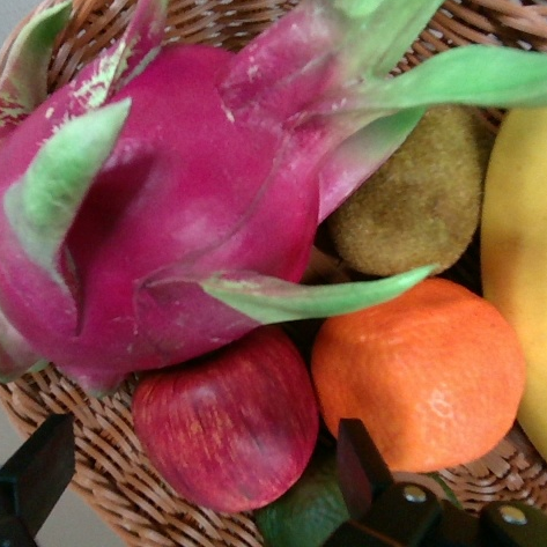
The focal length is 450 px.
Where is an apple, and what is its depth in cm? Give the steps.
Position in the image: (229, 418)
Edge pixels: (151, 463), (316, 395)
Apparent size = √((316 − 151)² + (463 − 395)²) = 178 px
True size ≈ 6.4 cm
Depth = focal length × true size ÷ apparent size = 450 × 6.4 ÷ 178 = 16.2 cm
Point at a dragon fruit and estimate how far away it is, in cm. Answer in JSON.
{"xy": [152, 213], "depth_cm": 10.6}
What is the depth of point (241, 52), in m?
0.109
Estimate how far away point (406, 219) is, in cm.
15.6
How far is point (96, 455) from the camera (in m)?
0.183
